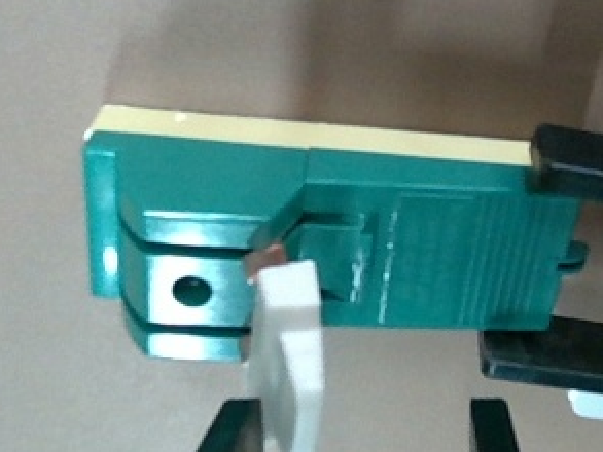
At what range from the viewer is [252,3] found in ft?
0.629

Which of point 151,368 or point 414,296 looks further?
point 151,368

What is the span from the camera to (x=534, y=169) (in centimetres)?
18.0

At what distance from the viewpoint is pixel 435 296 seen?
0.668 ft

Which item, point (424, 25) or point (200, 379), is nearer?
point (424, 25)

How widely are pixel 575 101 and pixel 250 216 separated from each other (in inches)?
3.64

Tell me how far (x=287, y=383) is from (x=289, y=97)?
80mm

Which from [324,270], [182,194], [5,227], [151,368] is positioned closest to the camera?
[182,194]

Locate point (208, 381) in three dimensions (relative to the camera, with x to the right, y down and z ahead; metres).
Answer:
(-0.027, 0.047, 0.256)

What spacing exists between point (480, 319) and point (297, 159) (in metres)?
0.065

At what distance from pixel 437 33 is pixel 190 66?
0.062 m

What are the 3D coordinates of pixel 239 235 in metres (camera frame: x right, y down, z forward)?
(-0.013, 0.002, 0.175)

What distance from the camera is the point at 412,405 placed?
0.260m

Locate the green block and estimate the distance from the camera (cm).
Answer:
(371, 222), 19.1 cm

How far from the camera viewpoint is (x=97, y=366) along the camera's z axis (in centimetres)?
25.3

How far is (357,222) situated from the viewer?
191 millimetres

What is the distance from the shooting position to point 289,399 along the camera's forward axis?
155mm

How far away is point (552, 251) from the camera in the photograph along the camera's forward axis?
0.197 metres
